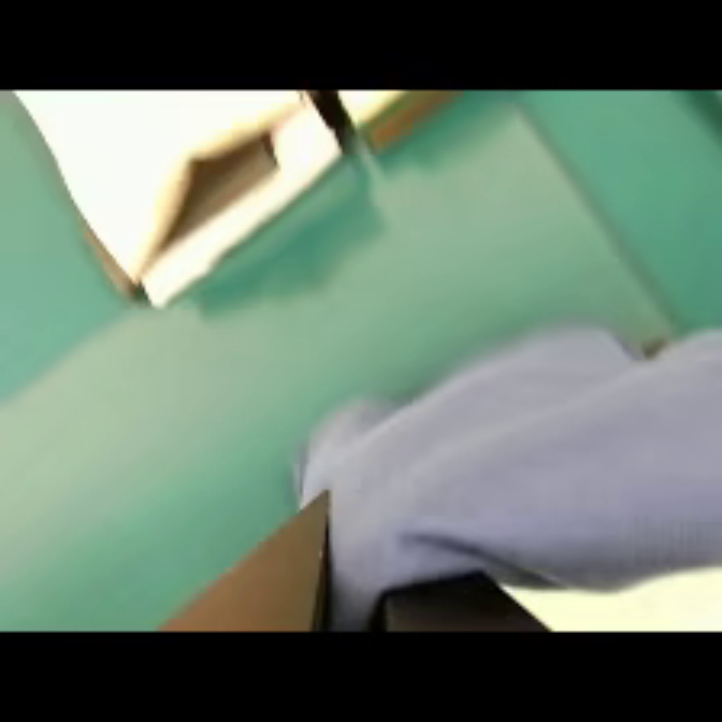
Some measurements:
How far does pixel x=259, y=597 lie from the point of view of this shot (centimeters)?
11 centimeters.

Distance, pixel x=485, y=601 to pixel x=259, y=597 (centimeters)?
3 centimeters.

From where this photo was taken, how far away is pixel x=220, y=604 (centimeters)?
11 centimeters.

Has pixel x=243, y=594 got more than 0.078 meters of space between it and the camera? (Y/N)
Y.

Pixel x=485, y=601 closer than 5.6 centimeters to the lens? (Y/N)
N.

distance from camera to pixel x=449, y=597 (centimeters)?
11 centimeters.

